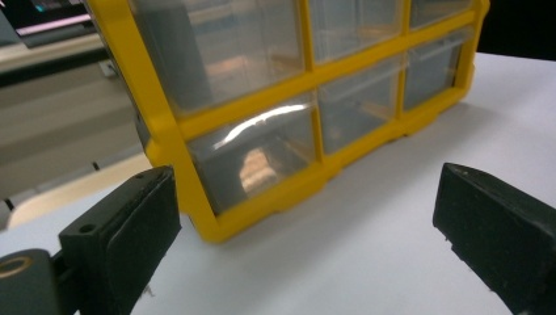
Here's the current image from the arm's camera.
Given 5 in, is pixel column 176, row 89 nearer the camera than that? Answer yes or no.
no

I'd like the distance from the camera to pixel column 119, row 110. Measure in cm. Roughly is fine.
117 cm

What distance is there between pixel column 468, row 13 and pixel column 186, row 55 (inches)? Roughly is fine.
13 in

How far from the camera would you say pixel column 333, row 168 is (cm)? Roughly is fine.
29 cm

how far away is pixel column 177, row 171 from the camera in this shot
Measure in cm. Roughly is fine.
20 cm

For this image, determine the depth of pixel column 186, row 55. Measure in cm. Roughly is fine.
18 cm

